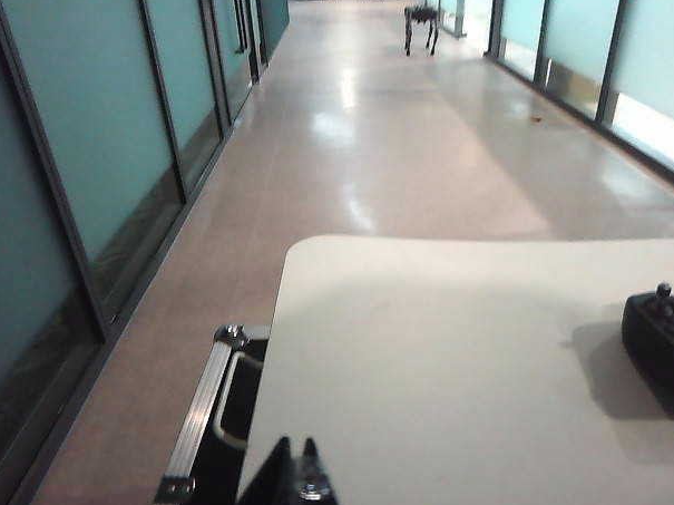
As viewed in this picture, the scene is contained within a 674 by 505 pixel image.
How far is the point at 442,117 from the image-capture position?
3426mm

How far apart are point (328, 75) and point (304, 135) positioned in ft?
5.641

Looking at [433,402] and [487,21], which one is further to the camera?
[487,21]

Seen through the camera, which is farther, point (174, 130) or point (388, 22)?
point (388, 22)

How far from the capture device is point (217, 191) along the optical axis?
254.0cm

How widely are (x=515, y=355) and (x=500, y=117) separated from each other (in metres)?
3.253

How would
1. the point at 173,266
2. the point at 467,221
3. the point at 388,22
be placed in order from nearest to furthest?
the point at 173,266, the point at 467,221, the point at 388,22

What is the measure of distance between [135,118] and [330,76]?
3.139m

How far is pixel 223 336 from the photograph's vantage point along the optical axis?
2.494ft

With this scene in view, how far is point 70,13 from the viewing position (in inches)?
54.52

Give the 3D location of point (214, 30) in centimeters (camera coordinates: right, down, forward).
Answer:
(-71.4, -129.3, 297.8)

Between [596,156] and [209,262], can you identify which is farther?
[596,156]

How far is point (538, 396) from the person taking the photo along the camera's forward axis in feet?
1.251

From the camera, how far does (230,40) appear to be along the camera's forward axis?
337.4cm

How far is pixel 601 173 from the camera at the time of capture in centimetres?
250.4

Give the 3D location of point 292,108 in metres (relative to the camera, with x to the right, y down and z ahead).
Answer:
(-0.331, -1.071, 3.776)

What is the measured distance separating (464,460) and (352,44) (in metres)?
5.821

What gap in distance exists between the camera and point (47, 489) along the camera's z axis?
1.134 meters

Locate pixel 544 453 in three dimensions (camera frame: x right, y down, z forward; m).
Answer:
(0.139, 0.134, 0.338)

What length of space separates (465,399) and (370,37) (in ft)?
19.862

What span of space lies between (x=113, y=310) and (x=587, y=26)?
10.286 ft

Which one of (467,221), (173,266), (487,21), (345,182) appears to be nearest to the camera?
(173,266)

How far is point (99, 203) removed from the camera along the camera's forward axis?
1522mm
